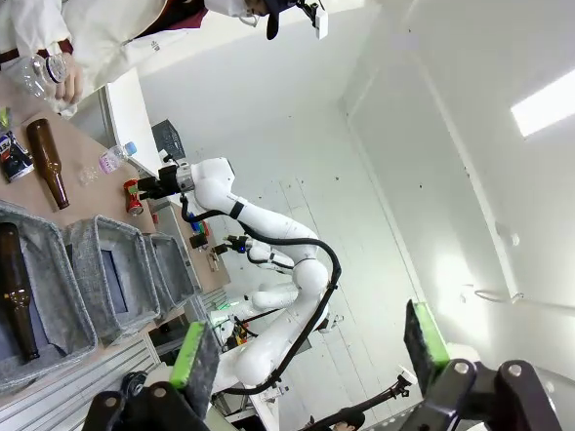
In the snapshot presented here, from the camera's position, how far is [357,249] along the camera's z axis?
3.421 metres

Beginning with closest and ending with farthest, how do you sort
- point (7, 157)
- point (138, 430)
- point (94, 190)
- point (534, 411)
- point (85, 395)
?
1. point (534, 411)
2. point (138, 430)
3. point (7, 157)
4. point (85, 395)
5. point (94, 190)

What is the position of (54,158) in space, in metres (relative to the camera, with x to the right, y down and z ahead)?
(-0.457, -0.115, 0.585)

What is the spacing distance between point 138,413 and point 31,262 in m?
0.529

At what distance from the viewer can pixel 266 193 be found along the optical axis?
3.409 m

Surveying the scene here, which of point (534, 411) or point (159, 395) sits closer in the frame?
point (534, 411)

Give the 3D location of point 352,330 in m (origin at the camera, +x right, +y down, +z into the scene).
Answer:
(0.633, 1.110, 3.276)

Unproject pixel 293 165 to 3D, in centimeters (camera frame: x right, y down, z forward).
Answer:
(5.7, -49.6, 347.5)

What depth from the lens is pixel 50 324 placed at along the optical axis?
0.454 m

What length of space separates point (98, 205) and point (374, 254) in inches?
117.27

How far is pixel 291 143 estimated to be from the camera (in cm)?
350.3

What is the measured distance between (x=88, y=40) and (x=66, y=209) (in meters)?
0.407

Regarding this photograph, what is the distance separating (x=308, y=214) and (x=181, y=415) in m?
3.353

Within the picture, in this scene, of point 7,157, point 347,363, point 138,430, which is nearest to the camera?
point 138,430

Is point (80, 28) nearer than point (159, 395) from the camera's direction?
No

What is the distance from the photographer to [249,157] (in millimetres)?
3435

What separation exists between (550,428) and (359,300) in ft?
11.236

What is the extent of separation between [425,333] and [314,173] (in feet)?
11.209

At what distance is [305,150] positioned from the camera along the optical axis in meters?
3.510

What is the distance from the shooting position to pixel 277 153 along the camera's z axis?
3474mm

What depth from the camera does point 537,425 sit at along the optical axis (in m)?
0.060

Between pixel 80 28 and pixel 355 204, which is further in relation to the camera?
pixel 355 204

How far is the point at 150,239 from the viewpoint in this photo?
0.874 m
